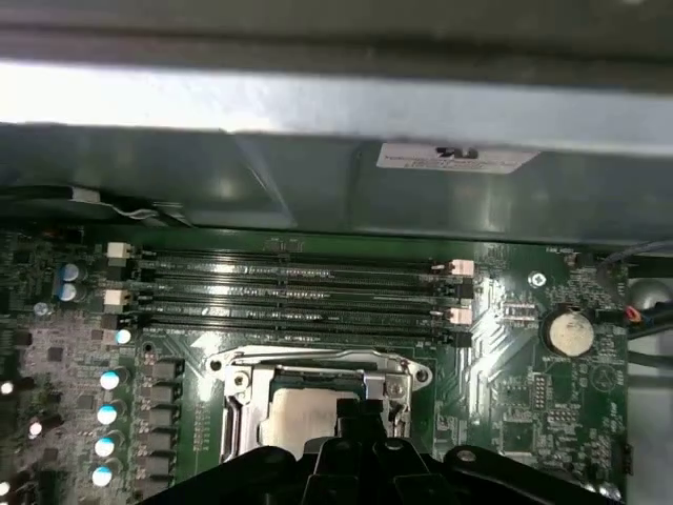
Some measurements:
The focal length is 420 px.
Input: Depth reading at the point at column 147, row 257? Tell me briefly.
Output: Estimated at 18.8 centimetres.
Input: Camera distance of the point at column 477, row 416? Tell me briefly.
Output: Roughly 18.9 centimetres.
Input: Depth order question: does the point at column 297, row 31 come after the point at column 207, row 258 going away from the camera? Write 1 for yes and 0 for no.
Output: 0
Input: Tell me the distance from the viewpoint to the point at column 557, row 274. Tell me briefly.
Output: Around 19.3 centimetres.
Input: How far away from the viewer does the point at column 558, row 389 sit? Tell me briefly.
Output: Approximately 19.0 centimetres.
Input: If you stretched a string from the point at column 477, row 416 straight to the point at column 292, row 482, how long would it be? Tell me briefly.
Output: Straight line: 11.6 centimetres.
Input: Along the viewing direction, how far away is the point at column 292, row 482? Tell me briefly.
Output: I'd say 10.3 centimetres.
